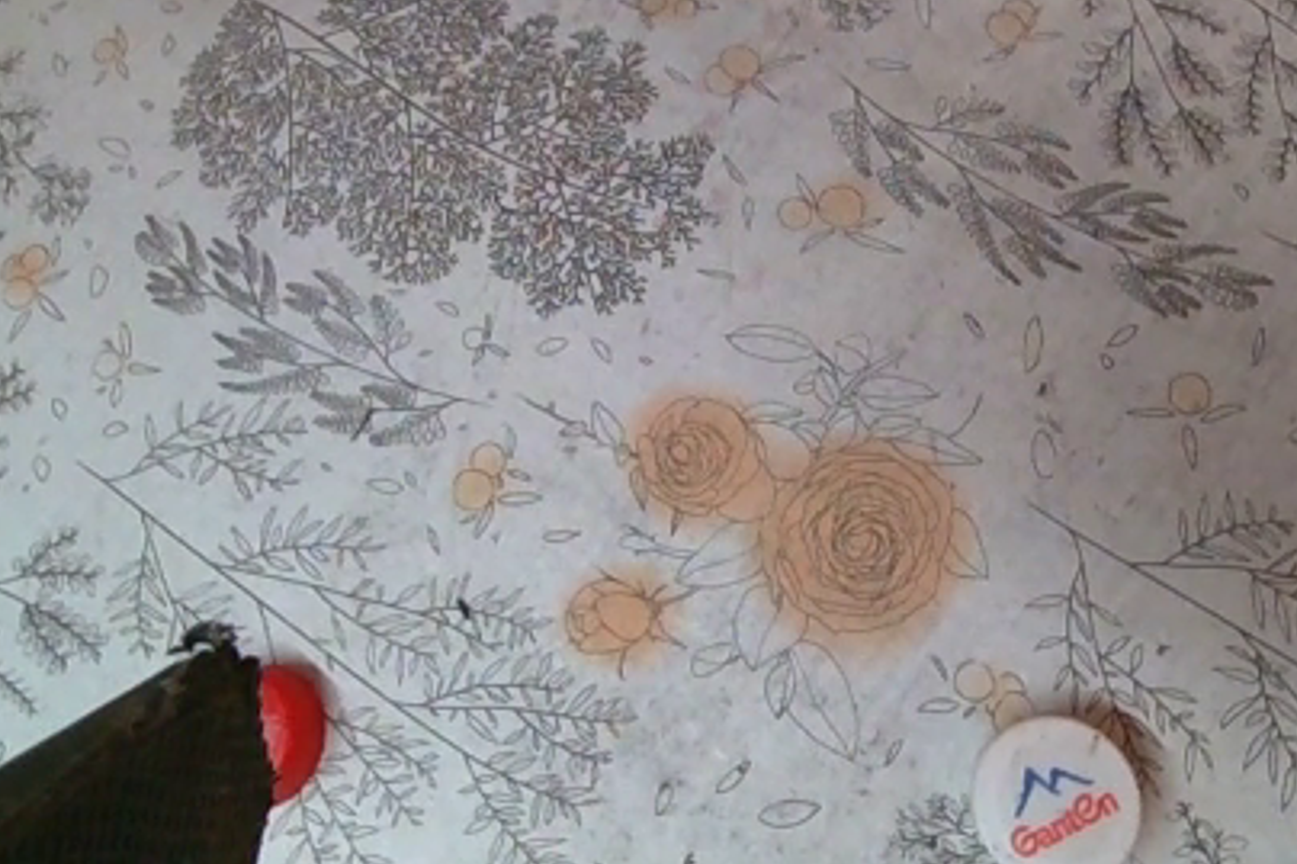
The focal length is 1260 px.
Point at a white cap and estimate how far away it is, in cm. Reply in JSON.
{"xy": [1057, 804], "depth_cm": 23.5}
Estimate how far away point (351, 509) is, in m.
0.292
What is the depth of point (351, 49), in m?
0.335
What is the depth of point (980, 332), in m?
0.281
